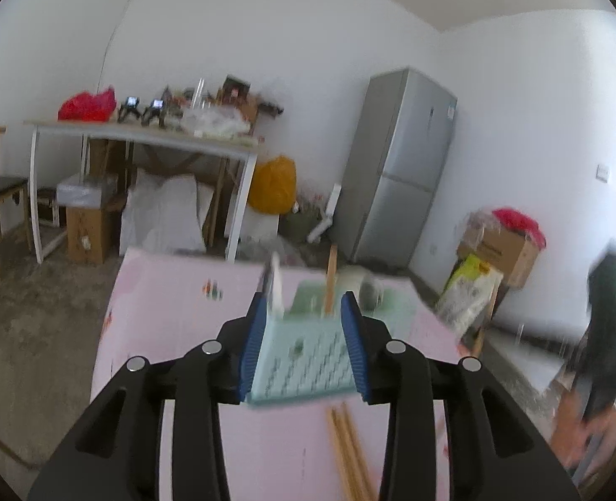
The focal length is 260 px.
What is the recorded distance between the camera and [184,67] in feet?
5.092

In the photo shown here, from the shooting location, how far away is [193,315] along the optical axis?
36.8 cm

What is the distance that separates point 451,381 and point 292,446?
23.7 cm

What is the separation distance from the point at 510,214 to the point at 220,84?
2.307m

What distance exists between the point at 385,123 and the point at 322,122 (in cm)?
59.6

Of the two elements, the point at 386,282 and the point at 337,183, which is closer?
the point at 386,282

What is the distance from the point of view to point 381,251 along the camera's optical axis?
82.02 inches

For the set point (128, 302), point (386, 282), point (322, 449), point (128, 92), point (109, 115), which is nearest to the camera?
point (322, 449)

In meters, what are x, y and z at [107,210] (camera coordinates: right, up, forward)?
(-0.994, 0.184, 0.987)

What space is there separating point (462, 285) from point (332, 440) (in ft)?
4.278

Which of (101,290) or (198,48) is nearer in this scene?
(101,290)

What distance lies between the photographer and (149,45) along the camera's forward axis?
135.5 centimetres

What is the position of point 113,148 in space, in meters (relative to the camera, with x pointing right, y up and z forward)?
(-1.365, 0.692, 1.323)

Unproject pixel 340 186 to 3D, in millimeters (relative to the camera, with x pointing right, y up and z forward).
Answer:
(286, 559, 2188)

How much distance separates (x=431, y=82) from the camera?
5.037 ft

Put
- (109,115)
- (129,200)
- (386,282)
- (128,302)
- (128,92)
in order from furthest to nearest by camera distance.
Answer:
(128,92) > (129,200) > (109,115) > (386,282) > (128,302)

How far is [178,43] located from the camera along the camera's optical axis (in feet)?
4.700

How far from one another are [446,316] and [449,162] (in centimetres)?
139.5

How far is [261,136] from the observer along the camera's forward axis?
1.975 metres

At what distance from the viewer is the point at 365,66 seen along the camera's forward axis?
6.327 ft

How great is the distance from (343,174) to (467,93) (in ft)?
4.795

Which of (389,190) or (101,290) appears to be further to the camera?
(389,190)

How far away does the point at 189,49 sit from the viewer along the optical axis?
1.492m
